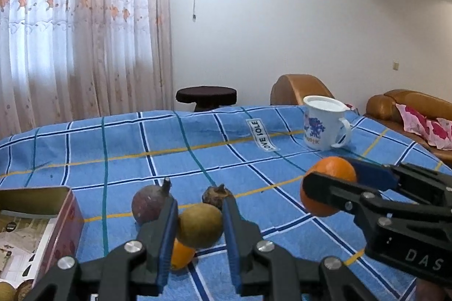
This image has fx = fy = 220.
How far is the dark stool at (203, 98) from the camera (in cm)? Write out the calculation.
Real size ~ 58.1 cm
Endpoints: (176, 98), (236, 98)
Apparent size = 236 - 176 = 60 px
Distance = focal length * real size / apparent size = 220 * 58.1 / 60 = 213.0 cm
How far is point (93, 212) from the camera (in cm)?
25.3
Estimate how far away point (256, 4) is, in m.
2.079
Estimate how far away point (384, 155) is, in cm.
33.1
